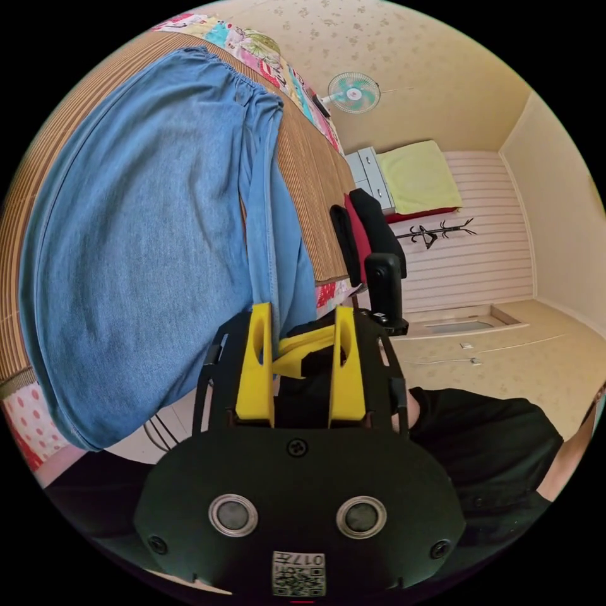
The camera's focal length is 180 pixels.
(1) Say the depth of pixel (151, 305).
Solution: 15.0 centimetres.
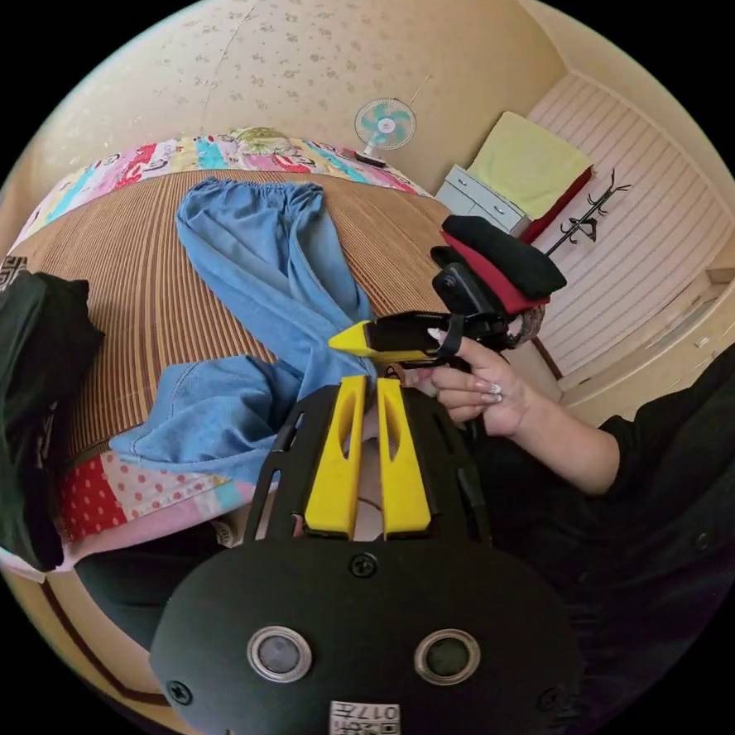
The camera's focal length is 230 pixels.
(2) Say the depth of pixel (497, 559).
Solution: 4.1 centimetres.
